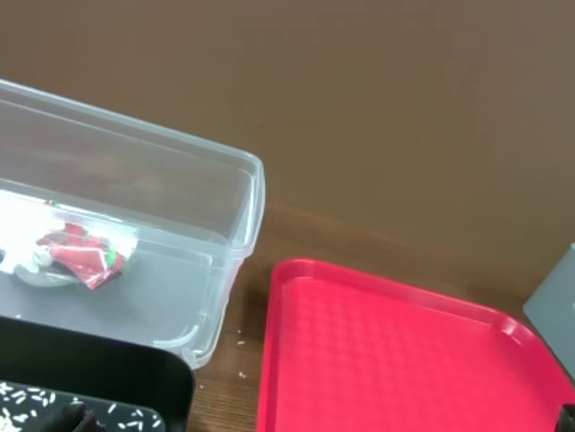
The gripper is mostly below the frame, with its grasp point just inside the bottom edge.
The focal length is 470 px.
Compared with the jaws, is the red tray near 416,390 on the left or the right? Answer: right
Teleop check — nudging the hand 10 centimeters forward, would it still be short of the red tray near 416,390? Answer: yep
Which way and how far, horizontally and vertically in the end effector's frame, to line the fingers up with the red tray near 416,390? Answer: right 7.2 centimeters, down 19.4 centimeters
